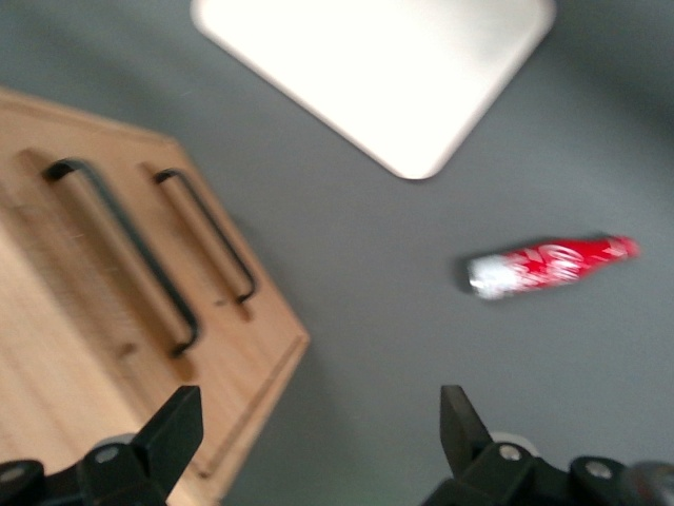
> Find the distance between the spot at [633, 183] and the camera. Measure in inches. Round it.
20
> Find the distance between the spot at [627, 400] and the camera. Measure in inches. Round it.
22
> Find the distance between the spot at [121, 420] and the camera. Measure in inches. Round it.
10
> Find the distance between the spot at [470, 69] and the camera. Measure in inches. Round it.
20
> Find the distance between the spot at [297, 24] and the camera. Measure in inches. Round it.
20
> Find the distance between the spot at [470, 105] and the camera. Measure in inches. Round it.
20
